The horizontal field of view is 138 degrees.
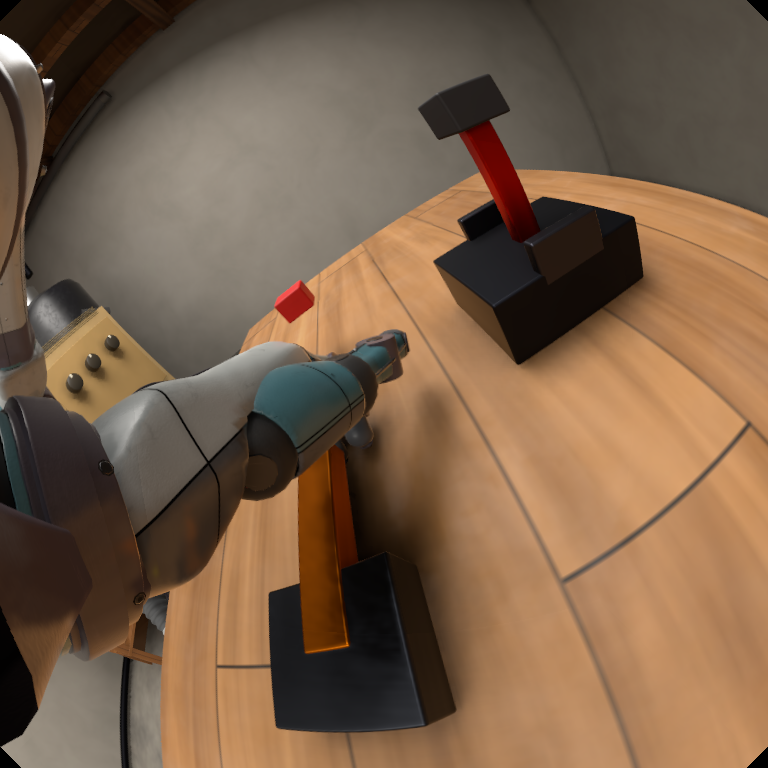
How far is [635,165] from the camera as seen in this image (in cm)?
148.6

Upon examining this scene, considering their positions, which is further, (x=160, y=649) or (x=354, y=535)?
(x=160, y=649)

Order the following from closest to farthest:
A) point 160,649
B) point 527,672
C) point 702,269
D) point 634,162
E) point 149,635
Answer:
point 527,672, point 702,269, point 160,649, point 149,635, point 634,162

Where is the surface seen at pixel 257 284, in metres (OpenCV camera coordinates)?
(-0.862, -0.678, 1.981)

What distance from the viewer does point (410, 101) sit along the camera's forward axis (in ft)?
4.720

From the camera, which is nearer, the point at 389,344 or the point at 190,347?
the point at 389,344

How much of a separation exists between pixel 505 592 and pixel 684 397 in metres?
0.130

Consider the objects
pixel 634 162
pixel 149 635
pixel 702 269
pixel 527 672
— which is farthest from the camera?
pixel 634 162

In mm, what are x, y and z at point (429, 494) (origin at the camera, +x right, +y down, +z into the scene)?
(25, 62, 169)

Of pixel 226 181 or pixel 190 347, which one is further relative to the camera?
pixel 190 347

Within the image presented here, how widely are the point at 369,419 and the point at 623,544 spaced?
0.190 metres

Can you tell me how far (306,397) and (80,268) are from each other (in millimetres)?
2836

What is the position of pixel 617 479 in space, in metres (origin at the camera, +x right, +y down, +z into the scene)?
(0.106, 0.043, 0.113)

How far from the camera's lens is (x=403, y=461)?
0.645ft

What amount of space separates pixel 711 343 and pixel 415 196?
209.7 centimetres

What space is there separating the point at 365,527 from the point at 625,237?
24.8 cm

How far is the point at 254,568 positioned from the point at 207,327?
2289 mm

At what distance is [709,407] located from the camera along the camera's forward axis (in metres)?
0.097

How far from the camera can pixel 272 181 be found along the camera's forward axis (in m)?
1.614

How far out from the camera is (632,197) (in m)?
0.233

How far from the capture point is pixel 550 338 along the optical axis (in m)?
0.184

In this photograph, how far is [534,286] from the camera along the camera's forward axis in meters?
0.161

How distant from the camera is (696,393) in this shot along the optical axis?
0.347ft
